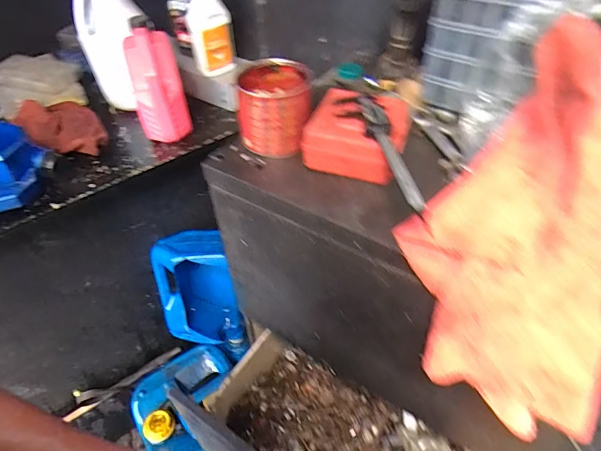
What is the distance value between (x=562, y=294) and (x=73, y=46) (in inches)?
46.43

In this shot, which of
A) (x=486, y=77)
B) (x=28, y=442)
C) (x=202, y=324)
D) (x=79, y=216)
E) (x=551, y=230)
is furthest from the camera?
(x=202, y=324)

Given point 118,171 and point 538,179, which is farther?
point 118,171

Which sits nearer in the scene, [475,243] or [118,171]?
[475,243]

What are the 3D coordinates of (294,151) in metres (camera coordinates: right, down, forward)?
(-0.008, -0.102, 0.543)

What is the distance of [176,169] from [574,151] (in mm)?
714

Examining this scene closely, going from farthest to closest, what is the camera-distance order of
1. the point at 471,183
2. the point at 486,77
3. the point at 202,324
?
1. the point at 202,324
2. the point at 486,77
3. the point at 471,183

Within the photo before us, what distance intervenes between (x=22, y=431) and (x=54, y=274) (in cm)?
67.3

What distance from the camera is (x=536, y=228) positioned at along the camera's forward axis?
1.225ft

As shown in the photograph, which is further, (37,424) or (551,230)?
(551,230)

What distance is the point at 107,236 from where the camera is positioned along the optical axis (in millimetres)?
892

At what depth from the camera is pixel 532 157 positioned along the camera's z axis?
0.399 metres

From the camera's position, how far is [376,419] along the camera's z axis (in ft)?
2.887

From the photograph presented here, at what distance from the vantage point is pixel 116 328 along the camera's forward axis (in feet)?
3.596

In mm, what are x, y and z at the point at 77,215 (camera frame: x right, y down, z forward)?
(-444, -20, 789)

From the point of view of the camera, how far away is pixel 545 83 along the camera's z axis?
397mm

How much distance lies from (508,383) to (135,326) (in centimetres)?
101.4

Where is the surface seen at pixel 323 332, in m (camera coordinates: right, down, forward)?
(0.037, 0.174, 0.644)

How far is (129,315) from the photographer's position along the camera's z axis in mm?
1099

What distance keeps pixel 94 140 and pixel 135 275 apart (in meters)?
0.367

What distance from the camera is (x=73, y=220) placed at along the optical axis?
0.792 metres

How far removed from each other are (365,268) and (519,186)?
0.610 ft

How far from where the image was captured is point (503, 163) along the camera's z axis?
41.6cm
